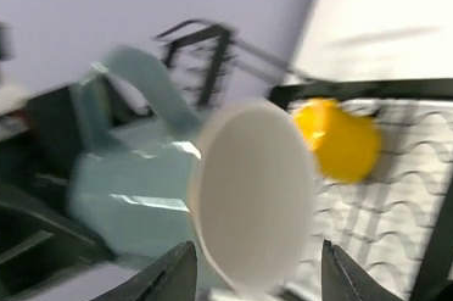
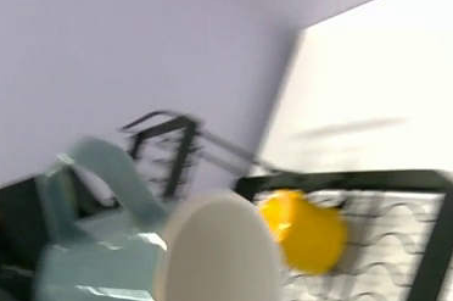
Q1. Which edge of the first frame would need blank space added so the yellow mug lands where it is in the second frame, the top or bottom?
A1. Top.

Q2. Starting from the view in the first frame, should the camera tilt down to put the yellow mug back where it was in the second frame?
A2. No.

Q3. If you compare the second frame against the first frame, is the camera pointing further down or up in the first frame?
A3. Down.

